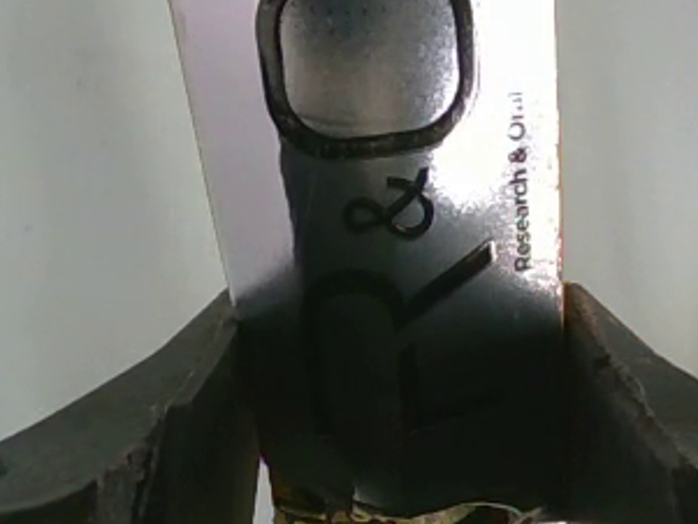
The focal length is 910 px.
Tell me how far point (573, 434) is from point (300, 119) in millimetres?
57

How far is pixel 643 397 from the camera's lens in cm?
9.3

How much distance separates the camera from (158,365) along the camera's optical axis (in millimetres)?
109

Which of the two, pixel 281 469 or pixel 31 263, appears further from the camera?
pixel 31 263

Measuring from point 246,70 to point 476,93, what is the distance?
1.16 inches

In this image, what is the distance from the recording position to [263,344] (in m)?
0.13

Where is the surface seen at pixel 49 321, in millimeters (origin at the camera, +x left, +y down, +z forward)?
(94, 18, 297)

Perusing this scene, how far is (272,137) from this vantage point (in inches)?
4.65

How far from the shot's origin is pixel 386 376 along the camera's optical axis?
5.08 inches

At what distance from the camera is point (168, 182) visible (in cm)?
31.9

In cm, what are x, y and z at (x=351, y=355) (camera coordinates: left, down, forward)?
(-0.1, 1.3, 12.8)

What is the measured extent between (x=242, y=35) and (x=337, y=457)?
6.2 cm

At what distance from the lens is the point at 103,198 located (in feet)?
1.01

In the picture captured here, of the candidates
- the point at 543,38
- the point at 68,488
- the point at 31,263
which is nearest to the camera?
the point at 68,488

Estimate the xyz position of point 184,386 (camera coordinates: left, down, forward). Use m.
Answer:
(0.018, 0.013, 0.103)

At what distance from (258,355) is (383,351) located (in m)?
0.02

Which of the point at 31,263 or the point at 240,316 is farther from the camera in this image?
the point at 31,263

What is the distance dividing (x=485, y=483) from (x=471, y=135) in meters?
0.05

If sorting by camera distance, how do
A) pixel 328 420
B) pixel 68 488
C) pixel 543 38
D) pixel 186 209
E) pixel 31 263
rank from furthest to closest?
pixel 186 209
pixel 31 263
pixel 328 420
pixel 543 38
pixel 68 488

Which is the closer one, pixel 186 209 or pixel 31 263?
pixel 31 263

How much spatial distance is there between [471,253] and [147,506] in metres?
0.06

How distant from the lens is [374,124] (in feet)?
0.38

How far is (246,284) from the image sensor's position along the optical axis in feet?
0.41
